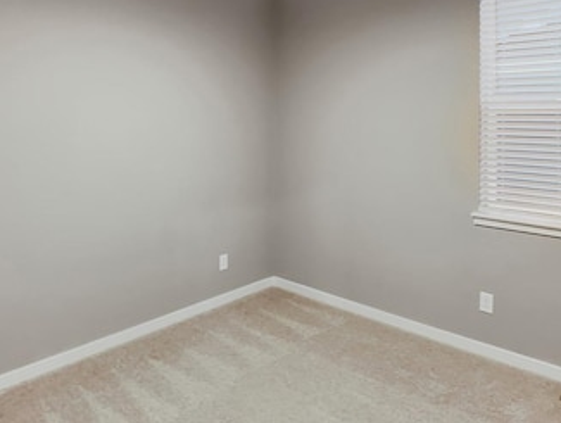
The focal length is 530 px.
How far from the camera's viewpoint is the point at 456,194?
340cm

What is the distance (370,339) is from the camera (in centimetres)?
355

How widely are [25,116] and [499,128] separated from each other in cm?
270

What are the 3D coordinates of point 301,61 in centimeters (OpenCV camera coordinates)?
(16, -117, 427)

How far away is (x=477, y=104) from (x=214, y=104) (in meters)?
1.82

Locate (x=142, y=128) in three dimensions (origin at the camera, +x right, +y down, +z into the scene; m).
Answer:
(-0.91, -0.53, 3.51)

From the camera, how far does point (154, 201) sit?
11.9ft

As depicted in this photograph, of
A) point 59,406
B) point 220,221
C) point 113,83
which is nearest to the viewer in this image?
point 59,406

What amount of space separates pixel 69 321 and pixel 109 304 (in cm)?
28

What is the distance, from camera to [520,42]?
3067mm

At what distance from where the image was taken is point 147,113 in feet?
11.6

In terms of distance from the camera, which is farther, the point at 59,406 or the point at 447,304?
the point at 447,304

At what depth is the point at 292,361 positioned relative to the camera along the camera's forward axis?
3.22 metres

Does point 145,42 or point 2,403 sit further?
point 145,42

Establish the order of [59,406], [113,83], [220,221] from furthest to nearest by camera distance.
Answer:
[220,221], [113,83], [59,406]

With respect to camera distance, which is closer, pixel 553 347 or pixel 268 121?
pixel 553 347

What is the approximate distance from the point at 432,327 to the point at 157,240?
197 centimetres

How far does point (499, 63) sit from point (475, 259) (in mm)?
1176

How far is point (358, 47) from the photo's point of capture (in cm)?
386

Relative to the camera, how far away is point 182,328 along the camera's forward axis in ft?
12.2

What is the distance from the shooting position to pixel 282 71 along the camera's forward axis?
443 cm

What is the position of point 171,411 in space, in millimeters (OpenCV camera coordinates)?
(-556, 1026, 2644)

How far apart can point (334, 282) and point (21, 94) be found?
2.52 metres
